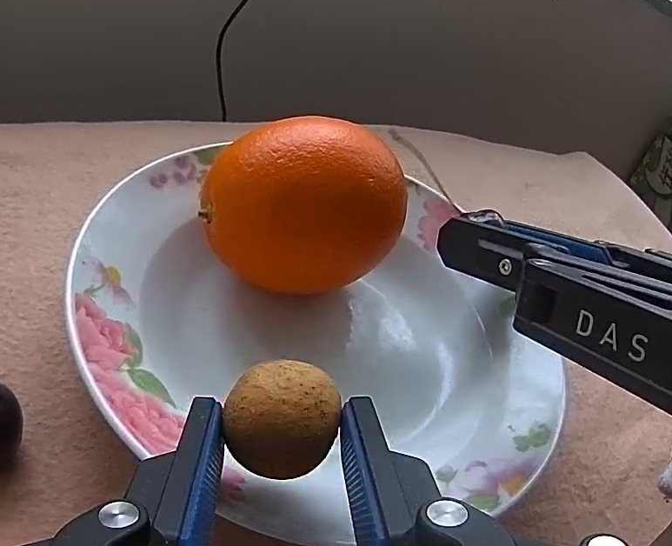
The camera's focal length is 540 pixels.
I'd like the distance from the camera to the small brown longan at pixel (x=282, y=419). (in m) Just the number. 0.109
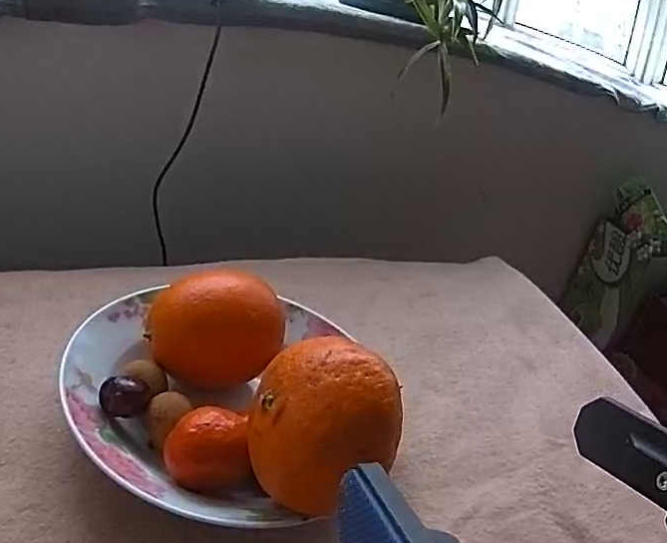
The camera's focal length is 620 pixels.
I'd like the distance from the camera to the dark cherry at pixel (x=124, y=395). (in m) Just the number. 0.276
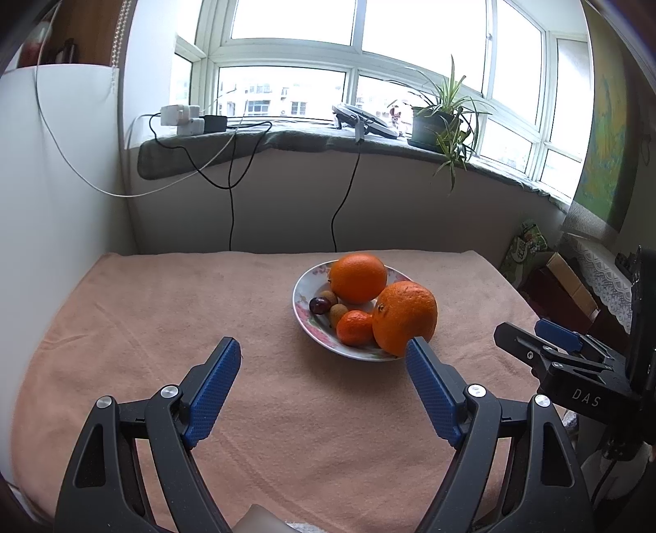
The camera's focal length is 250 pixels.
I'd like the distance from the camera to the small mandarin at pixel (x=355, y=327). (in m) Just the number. 0.255
